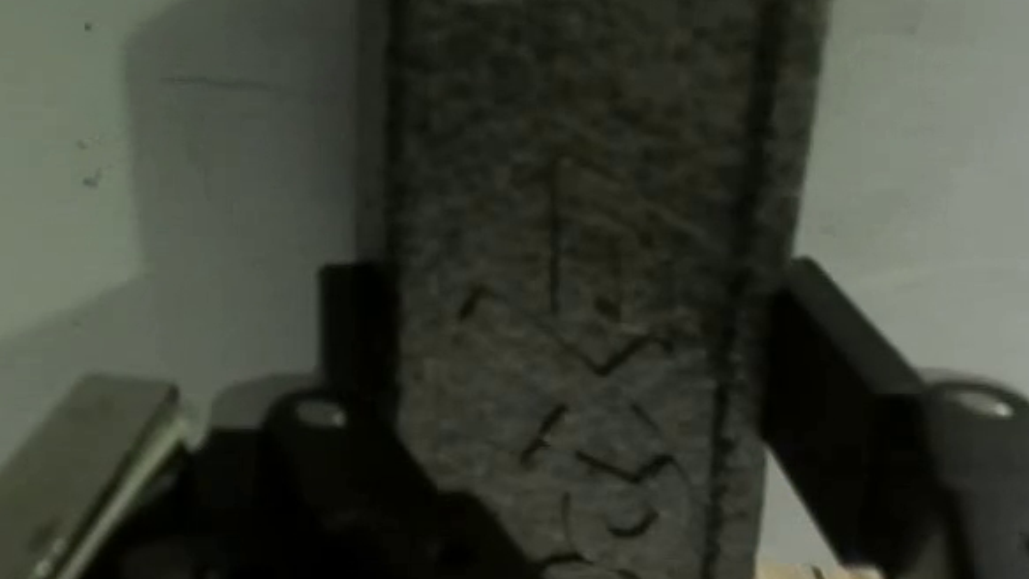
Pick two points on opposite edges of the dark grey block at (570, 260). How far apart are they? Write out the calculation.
Real size ≈ 4.7 cm
Opposite edges: (392, 263), (786, 258)
Apparent size = √((786 − 392)² + (263 − 258)²) = 394 px
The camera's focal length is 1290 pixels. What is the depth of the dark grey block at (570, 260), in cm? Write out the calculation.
Distance = focal length × real size / apparent size = 1290 × 4.7 / 394 = 15.4 cm
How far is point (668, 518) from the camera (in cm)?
16.6
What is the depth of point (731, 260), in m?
0.157
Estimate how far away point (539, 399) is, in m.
0.161
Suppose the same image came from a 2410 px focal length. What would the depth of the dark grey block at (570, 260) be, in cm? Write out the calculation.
Distance = focal length × real size / apparent size = 2410 × 4.7 / 394 = 28.7 cm
